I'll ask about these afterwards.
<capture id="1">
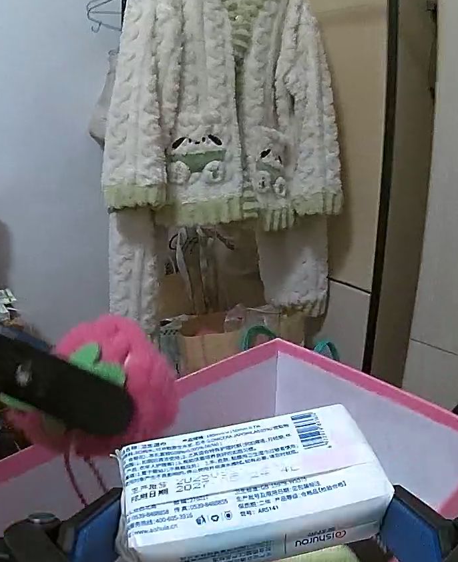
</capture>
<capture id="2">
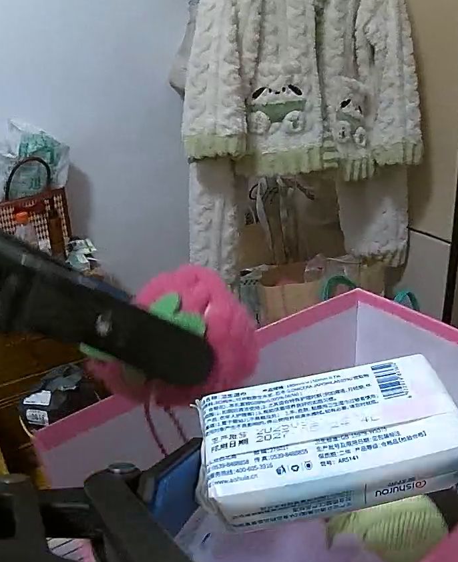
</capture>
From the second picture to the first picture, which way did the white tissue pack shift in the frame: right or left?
left
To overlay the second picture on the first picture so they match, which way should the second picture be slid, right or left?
left
